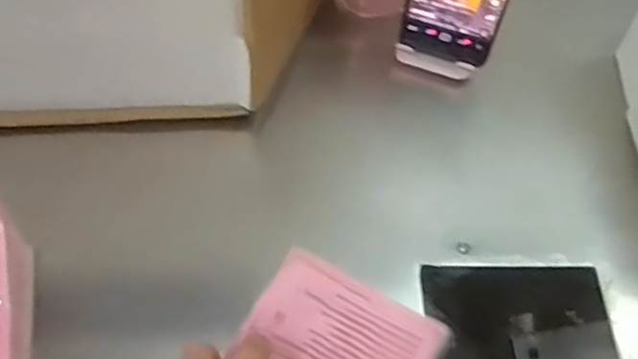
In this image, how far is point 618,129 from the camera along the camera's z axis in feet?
1.605

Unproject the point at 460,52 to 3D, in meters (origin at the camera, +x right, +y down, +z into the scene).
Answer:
(0.114, -0.102, 0.505)

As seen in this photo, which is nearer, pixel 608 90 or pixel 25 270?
pixel 25 270

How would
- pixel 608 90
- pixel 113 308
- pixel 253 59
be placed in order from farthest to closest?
pixel 113 308, pixel 608 90, pixel 253 59

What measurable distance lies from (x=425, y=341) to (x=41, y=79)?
0.365m

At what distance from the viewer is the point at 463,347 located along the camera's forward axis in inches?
18.99

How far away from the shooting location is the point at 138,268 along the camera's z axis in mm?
618

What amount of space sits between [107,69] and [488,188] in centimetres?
32.9

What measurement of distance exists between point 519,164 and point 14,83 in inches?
16.66

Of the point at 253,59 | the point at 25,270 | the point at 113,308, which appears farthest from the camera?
the point at 113,308

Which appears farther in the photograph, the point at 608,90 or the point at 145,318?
the point at 145,318

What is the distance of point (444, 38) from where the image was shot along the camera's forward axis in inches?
19.89

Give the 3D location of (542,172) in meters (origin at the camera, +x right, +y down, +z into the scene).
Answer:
(0.180, -0.004, 0.498)

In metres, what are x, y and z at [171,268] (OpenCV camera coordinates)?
(-0.160, 0.096, 0.634)

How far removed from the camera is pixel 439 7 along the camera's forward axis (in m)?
0.492

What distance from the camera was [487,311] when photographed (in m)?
0.513

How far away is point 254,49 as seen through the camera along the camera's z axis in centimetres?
43.9

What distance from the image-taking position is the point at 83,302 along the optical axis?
1.991 ft

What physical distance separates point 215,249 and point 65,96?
8.65 inches

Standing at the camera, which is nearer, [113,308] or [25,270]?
[25,270]

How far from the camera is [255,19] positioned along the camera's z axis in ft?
1.375

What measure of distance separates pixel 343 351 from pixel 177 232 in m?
0.280

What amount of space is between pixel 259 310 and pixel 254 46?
187mm
